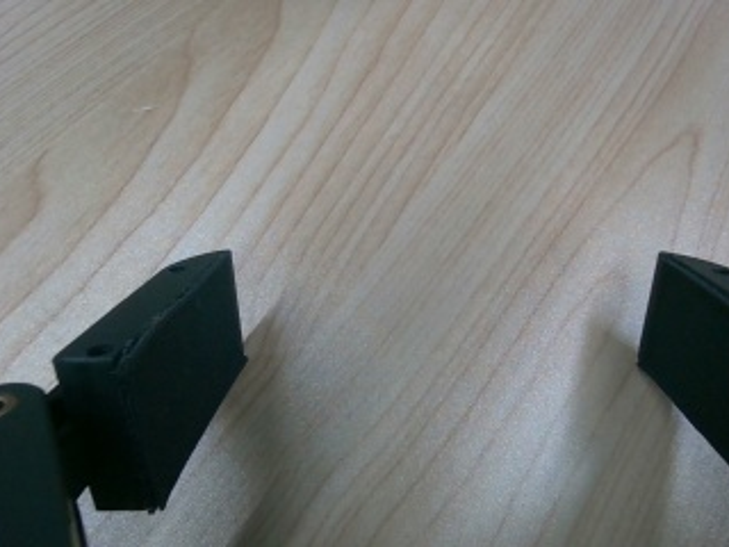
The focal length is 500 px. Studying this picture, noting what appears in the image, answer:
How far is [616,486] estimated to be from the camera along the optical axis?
8.7 cm

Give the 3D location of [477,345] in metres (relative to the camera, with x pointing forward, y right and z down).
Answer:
(0.100, 0.023, 0.015)

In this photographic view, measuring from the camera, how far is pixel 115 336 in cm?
6.7

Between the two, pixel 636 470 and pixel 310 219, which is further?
pixel 310 219

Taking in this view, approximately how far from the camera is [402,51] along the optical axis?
0.454ft

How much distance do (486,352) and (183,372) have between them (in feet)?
0.187

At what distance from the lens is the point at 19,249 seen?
119mm

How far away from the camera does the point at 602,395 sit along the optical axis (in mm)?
94

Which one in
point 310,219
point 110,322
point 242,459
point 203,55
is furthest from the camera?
point 203,55

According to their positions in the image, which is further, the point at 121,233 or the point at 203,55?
the point at 203,55

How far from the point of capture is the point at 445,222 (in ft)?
0.372

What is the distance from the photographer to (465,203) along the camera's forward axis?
0.115m

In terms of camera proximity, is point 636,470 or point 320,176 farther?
point 320,176

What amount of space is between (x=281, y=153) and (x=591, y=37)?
0.310ft

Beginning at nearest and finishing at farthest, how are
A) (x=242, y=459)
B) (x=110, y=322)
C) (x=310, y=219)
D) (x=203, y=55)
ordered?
1. (x=110, y=322)
2. (x=242, y=459)
3. (x=310, y=219)
4. (x=203, y=55)

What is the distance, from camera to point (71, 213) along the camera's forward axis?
0.400ft

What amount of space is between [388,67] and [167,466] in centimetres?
11.1

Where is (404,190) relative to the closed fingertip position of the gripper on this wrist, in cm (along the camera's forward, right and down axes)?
(0.6, -0.9, -2.7)

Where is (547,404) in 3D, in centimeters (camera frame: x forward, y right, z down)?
(9.4, 3.6, 2.6)

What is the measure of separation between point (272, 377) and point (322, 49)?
9.3cm

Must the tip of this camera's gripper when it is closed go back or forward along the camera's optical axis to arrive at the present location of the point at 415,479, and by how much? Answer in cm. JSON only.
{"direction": "back", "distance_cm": 2.2}

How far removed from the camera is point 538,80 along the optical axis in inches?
5.14

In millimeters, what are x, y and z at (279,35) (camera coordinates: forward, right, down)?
(144, -24, -68)

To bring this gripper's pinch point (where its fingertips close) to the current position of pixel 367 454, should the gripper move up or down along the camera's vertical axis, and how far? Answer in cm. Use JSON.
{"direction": "down", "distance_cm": 2.6}

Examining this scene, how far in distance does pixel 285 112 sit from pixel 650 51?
10.3cm

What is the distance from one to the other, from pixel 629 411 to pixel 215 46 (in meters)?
0.140

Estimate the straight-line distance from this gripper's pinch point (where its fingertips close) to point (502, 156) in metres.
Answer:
0.041
